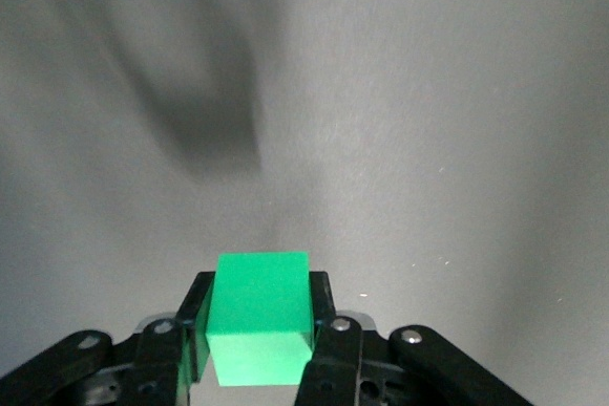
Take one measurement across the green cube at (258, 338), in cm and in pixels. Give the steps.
Actual size ≈ 4.7 cm
Edges: (257, 253), (260, 385)
Size in pixels = √((260 - 257)² + (385 - 253)²) = 132 px
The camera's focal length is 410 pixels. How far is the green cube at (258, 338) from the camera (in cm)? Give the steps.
Distance = focal length · actual size / size in pixels = 410 · 4.7 / 132 = 14.6 cm
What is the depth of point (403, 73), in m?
0.185
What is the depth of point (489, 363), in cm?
33.6
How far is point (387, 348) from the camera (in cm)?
11.3
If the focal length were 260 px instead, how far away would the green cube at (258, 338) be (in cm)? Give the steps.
Distance = focal length · actual size / size in pixels = 260 · 4.7 / 132 = 9.3 cm
